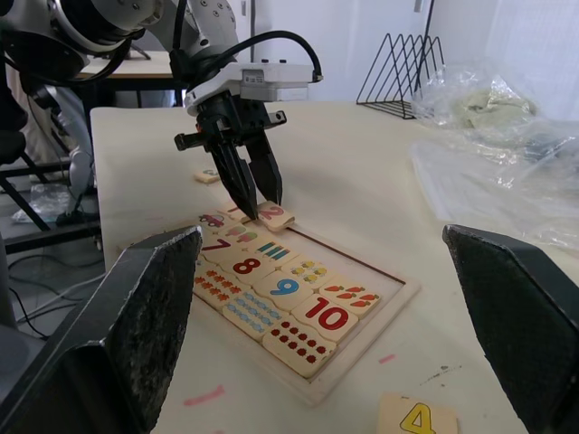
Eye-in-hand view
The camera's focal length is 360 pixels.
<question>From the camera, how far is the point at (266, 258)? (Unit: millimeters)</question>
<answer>274 millimeters</answer>
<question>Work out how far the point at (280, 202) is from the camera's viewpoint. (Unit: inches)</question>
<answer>14.1 inches</answer>
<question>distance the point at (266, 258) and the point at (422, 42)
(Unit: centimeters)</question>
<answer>91.8 centimeters</answer>
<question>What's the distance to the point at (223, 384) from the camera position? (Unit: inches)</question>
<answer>7.1 inches</answer>
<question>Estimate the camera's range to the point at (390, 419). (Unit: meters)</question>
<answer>0.166 meters</answer>
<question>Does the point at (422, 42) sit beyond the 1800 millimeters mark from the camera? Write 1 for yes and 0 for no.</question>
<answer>0</answer>
